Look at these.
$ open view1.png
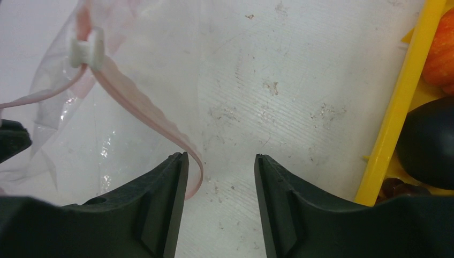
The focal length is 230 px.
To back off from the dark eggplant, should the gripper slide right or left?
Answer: Left
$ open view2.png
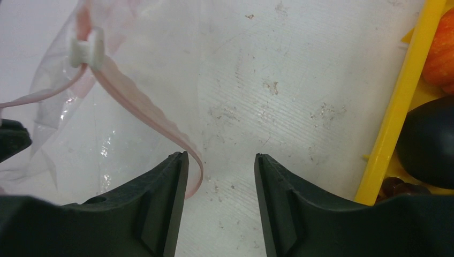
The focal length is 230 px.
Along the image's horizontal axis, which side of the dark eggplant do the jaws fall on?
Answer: Left
